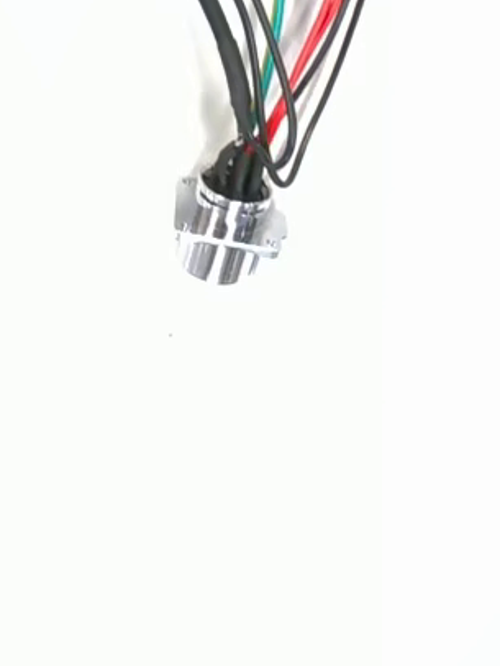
- Depth estimate for the surface at (x=194, y=558), please. Roughly is fine. Reply in plain English.
- Somewhere near 271 mm.
- Compute the norm of the vector from the surface at (x=194, y=558) to the surface at (x=158, y=630). Roughly is fine. Reply in plain English.
- Close to 42 mm.
- Estimate depth: the surface at (x=479, y=305). Roughly is fine. Reply in plain English.
- 228 mm.
- ok so the surface at (x=158, y=630) and the surface at (x=33, y=191), which one is further away from the camera in this shot
Reply in plain English.
- The surface at (x=158, y=630) is farther.
- Distance, the surface at (x=33, y=191) to the surface at (x=479, y=305)? Roughly is fine. Reply in plain English.
- The distance is about 158 mm.
